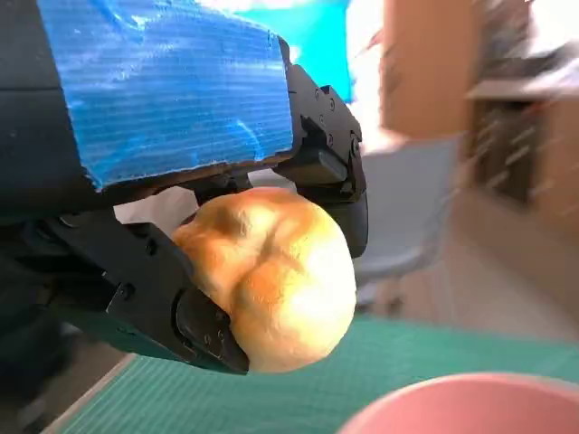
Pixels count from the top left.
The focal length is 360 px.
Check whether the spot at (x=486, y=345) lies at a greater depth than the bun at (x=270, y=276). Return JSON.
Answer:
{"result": true}
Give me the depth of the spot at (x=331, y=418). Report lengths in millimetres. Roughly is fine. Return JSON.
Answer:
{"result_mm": 284}
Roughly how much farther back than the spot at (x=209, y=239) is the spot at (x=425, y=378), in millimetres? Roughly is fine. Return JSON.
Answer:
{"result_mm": 204}
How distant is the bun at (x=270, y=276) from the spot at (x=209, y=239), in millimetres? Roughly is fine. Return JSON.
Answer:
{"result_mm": 24}
